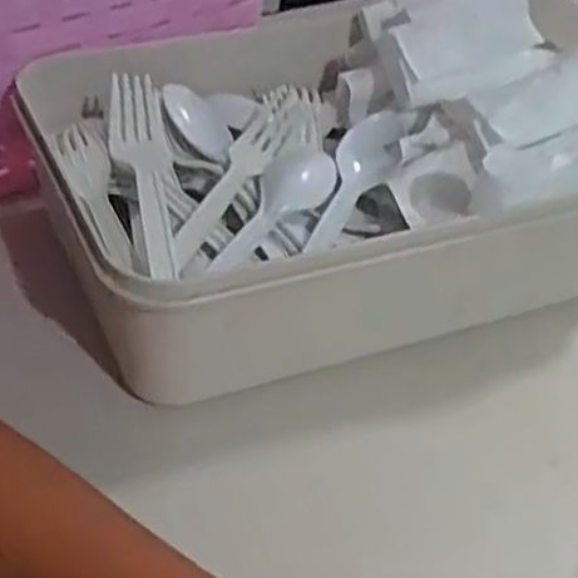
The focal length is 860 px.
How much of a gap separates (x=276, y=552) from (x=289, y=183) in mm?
181

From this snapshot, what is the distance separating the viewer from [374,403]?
38.3 cm

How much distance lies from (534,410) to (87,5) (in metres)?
0.29

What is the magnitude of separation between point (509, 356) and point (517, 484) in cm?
7.8

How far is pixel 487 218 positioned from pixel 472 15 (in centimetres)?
14.9

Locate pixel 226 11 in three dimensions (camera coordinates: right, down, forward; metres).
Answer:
(-0.036, -0.151, 0.508)

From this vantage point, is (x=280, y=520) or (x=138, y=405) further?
(x=138, y=405)

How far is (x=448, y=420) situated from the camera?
38.0 cm

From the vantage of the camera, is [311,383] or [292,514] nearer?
[292,514]

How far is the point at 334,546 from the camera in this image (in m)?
0.32

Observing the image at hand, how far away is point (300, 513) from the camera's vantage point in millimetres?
330

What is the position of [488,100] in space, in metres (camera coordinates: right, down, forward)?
(0.095, -0.087, 0.435)

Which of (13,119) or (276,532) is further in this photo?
(13,119)

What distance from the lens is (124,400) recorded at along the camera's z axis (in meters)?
0.37

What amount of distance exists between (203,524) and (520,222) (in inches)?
7.29

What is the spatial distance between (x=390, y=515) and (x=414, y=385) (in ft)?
0.25

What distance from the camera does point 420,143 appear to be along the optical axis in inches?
17.44

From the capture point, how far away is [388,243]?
350 mm

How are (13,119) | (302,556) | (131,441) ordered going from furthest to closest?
1. (13,119)
2. (131,441)
3. (302,556)

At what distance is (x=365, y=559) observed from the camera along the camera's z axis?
320 millimetres

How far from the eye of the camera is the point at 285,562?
31.7 centimetres

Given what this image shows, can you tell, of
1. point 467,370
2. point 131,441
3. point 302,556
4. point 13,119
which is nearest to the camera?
point 302,556

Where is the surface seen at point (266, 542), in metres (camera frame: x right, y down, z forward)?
(-0.009, 0.098, 0.321)
